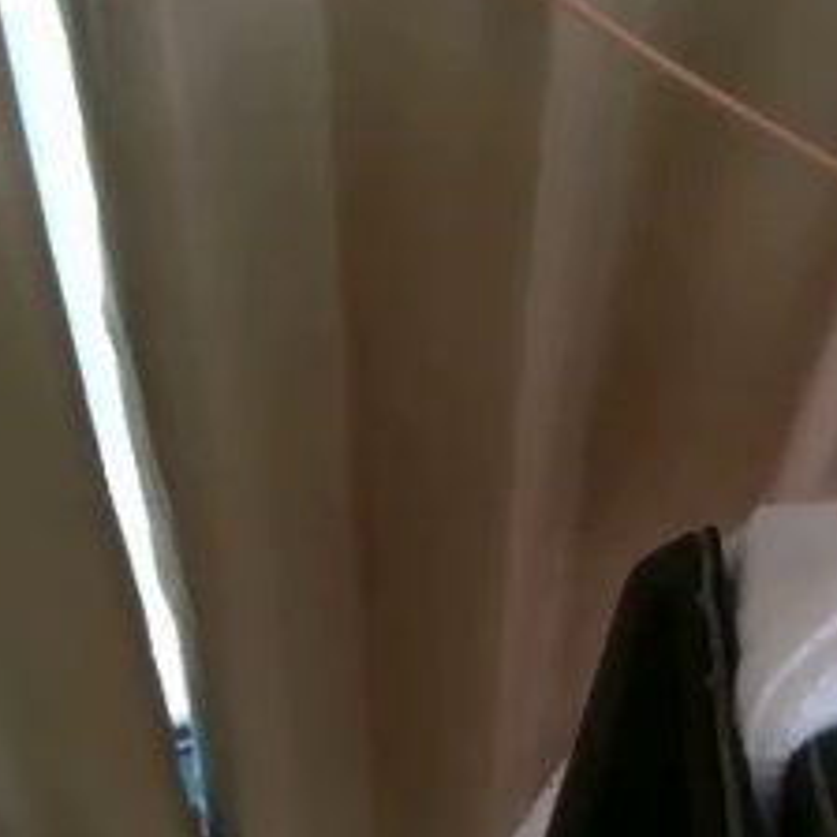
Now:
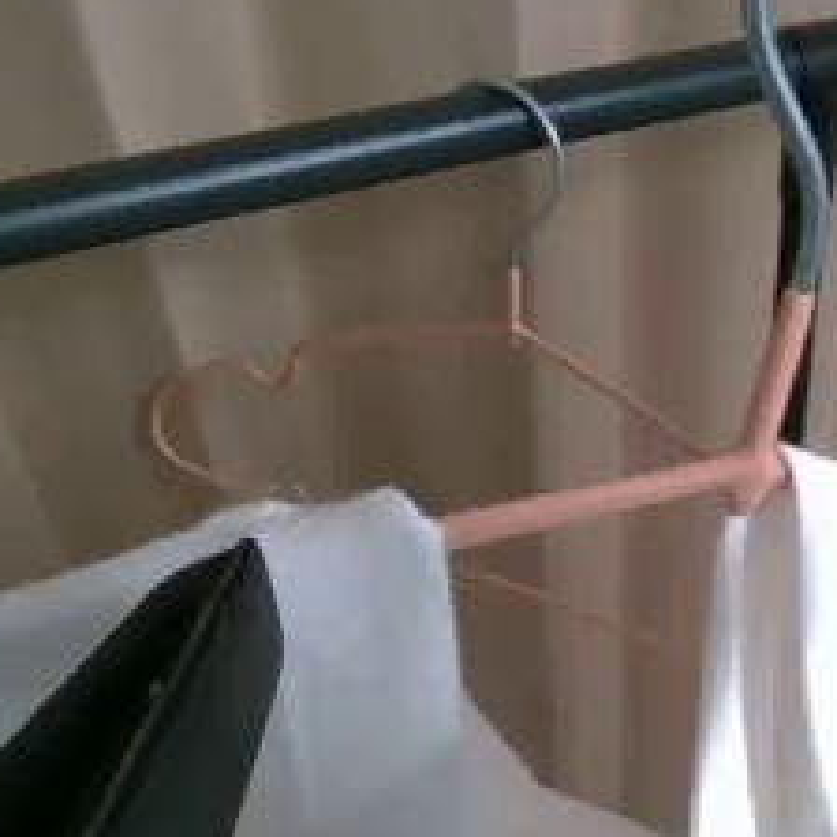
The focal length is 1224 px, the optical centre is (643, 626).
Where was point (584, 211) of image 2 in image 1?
out of view
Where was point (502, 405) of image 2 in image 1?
out of view
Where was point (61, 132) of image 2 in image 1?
out of view
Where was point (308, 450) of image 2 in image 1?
[665, 8]
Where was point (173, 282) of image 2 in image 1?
out of view
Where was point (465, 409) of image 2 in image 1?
out of view
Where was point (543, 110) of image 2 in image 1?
out of view
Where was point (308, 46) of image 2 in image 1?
out of view
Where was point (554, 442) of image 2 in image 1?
out of view
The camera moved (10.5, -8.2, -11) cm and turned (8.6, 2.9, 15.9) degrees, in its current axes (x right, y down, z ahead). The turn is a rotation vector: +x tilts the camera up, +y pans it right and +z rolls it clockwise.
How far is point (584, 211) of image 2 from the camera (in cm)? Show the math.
In image 1: out of view, so can't triangulate
Estimated depth ≈ 67.3 cm
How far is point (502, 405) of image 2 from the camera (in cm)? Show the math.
In image 1: out of view, so can't triangulate
Estimated depth ≈ 72.9 cm
